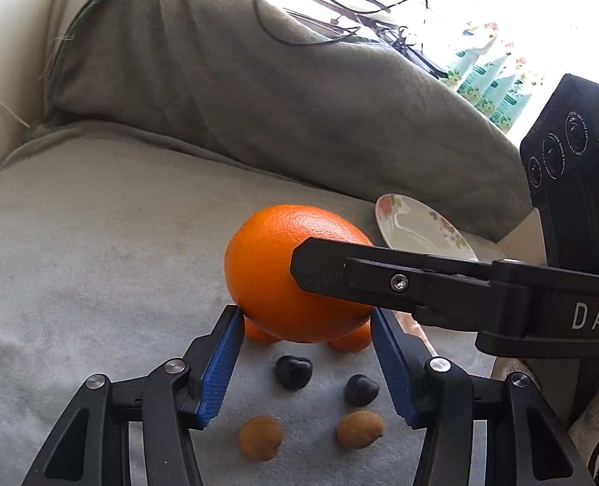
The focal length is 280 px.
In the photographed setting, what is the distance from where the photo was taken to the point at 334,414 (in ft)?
0.543

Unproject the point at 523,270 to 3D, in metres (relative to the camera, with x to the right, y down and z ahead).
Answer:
(0.049, 0.006, 0.048)

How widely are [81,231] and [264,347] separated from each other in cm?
17.1

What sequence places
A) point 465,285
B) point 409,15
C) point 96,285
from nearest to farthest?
point 465,285
point 96,285
point 409,15

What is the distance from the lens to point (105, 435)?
1.79 inches

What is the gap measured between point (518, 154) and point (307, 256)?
0.462 m

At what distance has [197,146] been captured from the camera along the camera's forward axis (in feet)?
1.007

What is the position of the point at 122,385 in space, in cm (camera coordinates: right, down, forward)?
(-5.4, 4.4, 6.6)

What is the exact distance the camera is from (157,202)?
0.234m

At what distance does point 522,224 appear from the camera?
1.643ft

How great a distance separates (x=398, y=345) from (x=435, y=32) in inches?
26.14

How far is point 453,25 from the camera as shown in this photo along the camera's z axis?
389 millimetres

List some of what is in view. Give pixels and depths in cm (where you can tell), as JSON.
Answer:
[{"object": "rolled grey pillow", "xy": [267, 92], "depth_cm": 25.5}, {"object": "grey blanket", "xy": [59, 277]}]

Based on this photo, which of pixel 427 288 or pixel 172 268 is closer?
pixel 427 288

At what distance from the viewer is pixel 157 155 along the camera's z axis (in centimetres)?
27.7

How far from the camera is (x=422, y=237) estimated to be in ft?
1.199

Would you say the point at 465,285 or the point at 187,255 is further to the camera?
the point at 187,255

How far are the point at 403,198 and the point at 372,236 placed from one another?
90 millimetres
